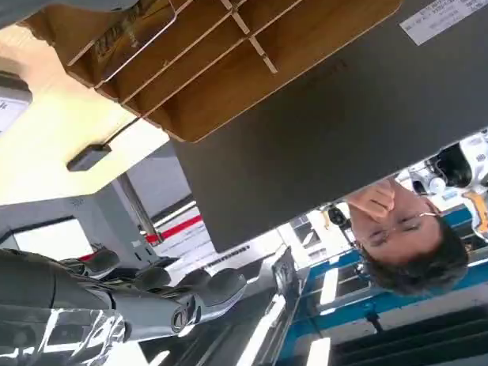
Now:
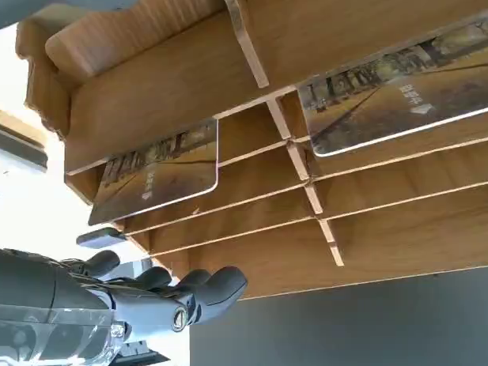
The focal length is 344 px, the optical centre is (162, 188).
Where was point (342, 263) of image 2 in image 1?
[275, 70]
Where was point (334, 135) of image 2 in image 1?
out of view
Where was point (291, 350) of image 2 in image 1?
[264, 160]
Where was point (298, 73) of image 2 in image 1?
out of view
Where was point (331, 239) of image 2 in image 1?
[262, 52]
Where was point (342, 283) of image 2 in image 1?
[279, 84]
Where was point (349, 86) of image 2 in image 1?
out of view
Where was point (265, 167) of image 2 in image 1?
[202, 11]
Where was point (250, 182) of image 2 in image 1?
[195, 26]
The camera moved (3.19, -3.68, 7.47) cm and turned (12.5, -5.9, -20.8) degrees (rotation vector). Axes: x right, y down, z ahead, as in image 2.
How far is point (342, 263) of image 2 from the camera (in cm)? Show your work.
In image 1: (275, 70)
Lens distortion: small
Without the rotation = (275, 70) rotated by (-12.5, 5.9, 20.8) degrees = (332, 198)
Disparity in y = 198 - 263 = -65 px
Pixels from centre = 198 - 188 = 10 px
Depth = (focal length · move down - pixels from centre · move ahead) / disparity = (344 · (-3.68) - 10 · 7.47) / (-65) = (-1265.92 - 74.7) / (-65) = -1340.62 / (-65) = 20.6 cm
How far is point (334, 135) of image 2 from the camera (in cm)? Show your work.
In image 1: out of view, so can't triangulate
Estimated depth ≈ 9.8 cm
